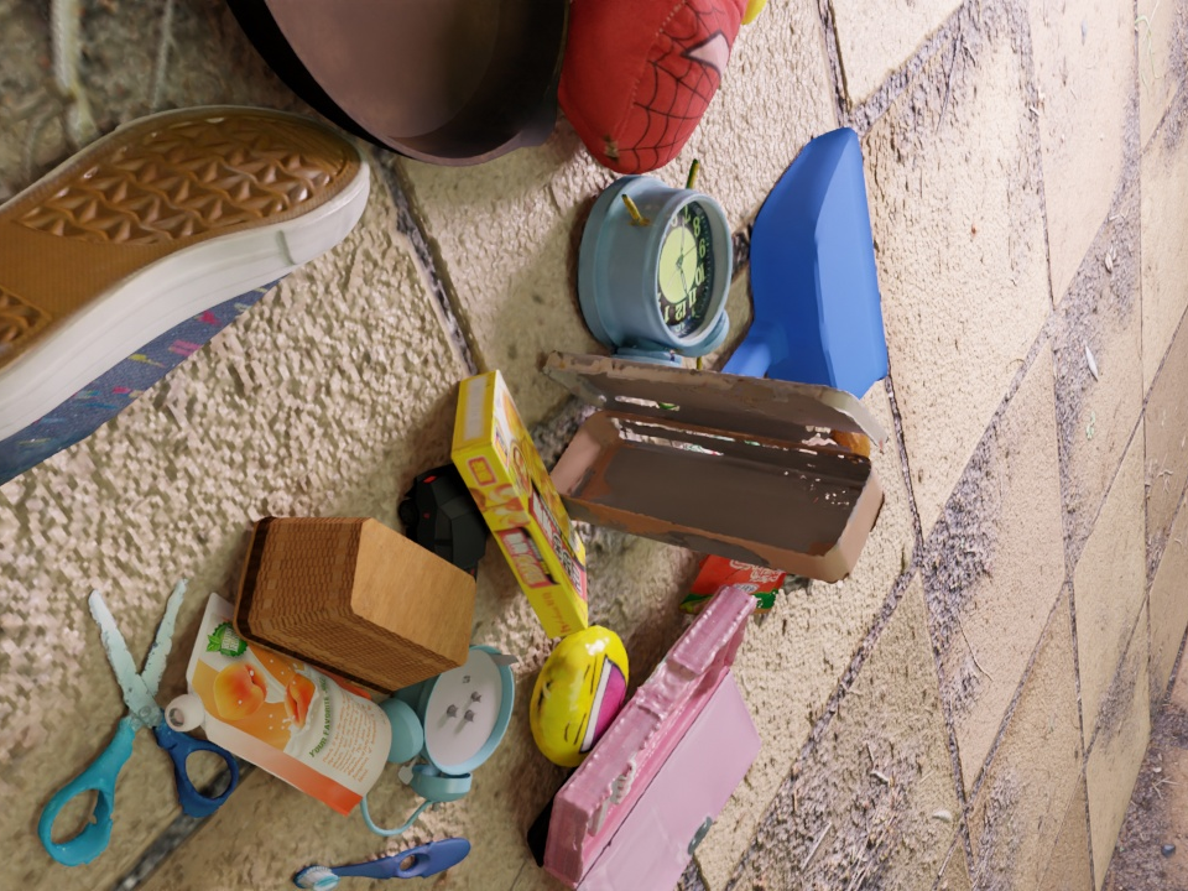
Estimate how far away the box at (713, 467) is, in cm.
68.0
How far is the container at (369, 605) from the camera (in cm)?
56.6
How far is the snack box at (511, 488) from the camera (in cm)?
66.8
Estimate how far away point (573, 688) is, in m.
0.738
